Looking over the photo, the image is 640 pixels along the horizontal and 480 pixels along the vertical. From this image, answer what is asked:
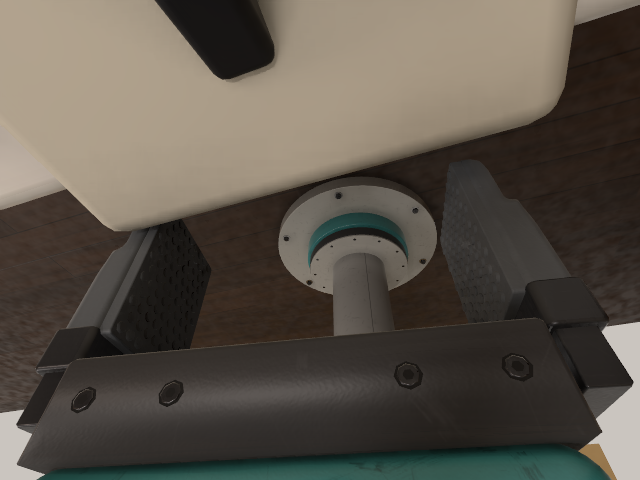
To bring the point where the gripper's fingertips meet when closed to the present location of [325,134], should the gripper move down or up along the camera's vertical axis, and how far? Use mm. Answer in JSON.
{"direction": "up", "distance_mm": 18}

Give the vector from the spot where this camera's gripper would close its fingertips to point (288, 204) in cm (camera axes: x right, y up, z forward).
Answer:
(-9.9, 10.8, 99.7)

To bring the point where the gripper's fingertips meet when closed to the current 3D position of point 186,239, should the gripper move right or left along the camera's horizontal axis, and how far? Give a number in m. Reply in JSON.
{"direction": "left", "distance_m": 0.048}

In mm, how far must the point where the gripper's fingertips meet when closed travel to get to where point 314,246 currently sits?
990

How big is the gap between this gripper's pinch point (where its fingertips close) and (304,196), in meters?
0.964

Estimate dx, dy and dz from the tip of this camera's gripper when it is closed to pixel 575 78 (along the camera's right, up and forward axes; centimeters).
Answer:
(62.1, 38.4, 71.5)

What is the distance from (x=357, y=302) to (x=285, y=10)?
91.8 cm

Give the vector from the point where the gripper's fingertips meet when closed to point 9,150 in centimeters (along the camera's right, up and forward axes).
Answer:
(-14.2, 3.5, 3.1)

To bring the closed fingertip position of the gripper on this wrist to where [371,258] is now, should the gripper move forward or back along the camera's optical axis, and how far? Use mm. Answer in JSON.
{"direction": "forward", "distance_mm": 940}

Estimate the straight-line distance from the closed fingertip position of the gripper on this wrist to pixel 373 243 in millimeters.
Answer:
935

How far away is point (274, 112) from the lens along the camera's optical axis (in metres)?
0.078

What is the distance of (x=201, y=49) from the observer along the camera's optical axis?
2.52 inches

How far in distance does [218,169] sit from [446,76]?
5.7cm

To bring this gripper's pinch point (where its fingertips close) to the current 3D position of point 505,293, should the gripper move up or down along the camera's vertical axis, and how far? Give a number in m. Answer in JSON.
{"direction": "down", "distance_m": 0.019}

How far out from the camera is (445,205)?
12.1 cm

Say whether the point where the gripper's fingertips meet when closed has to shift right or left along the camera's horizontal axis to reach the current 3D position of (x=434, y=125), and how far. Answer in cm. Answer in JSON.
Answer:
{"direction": "right", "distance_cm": 2.8}

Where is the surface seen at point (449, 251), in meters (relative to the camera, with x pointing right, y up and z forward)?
(0.046, -0.004, 0.124)

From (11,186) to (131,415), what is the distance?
0.176 m

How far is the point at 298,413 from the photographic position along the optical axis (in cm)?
5.8

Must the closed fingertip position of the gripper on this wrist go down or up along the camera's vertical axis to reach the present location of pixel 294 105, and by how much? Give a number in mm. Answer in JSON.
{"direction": "up", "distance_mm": 23}
